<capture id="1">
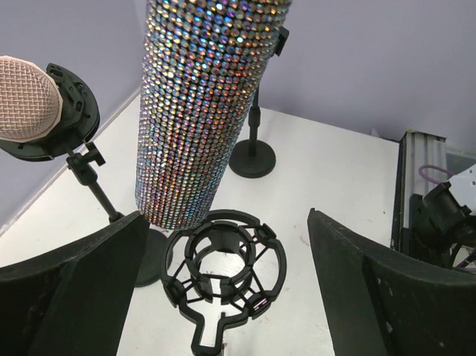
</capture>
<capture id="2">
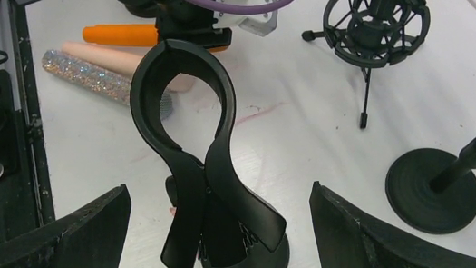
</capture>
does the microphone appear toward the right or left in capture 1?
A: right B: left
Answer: B
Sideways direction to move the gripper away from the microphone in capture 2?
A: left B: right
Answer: A
